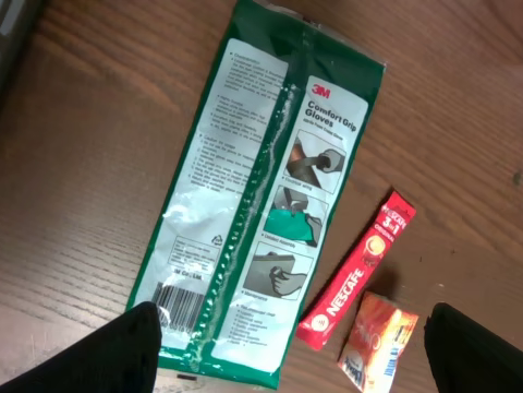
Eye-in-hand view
Distance from the claw tips to the orange packet at column 382, row 326 is estimated at 21.6 cm.
Relative to the jaws, the side-to-side position of the barcode at column 180, row 301 is 8.3 cm to the left.
To be aimed dead at the green packet at column 289, row 97, I should move in my camera view up.
